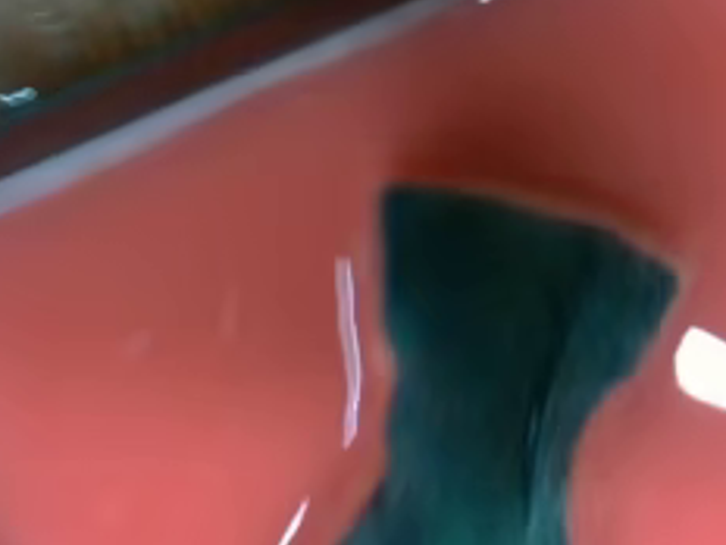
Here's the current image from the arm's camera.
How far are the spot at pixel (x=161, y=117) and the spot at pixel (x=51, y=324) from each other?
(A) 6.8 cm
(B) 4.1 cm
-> B
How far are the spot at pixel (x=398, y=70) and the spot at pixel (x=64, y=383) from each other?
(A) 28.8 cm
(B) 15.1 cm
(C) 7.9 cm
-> C
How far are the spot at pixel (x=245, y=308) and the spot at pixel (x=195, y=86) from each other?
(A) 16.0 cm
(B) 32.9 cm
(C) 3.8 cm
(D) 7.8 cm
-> C
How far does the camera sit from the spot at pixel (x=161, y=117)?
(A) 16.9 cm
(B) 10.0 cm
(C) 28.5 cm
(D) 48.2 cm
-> A
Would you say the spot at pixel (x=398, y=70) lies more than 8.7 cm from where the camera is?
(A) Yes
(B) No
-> A
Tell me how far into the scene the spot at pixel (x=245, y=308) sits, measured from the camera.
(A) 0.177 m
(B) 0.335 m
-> A
